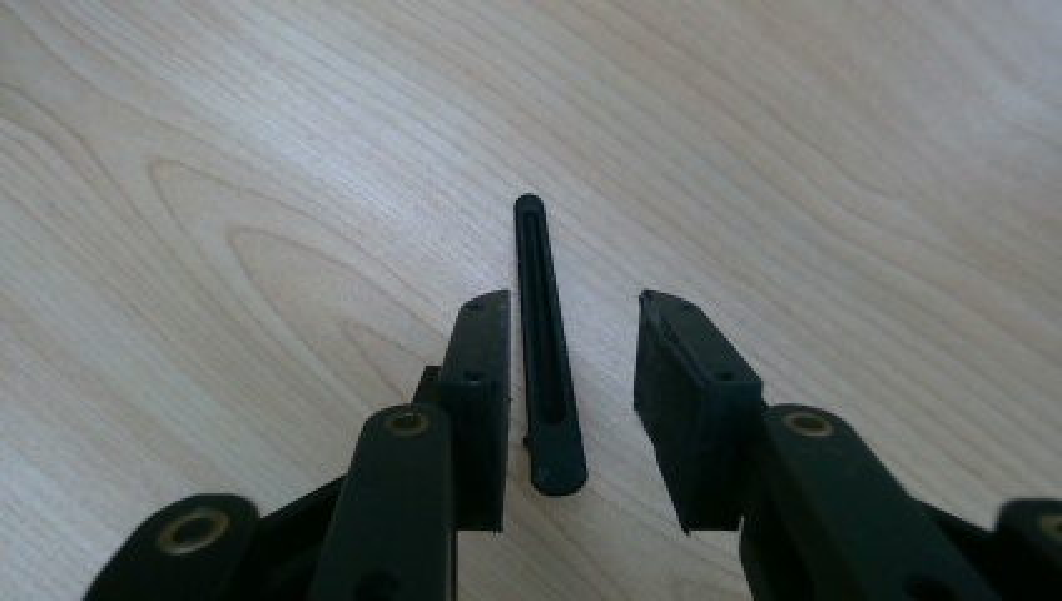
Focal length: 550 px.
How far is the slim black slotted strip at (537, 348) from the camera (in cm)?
14.3
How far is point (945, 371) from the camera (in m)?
0.157
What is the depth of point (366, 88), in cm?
15.3
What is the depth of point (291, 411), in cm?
13.6
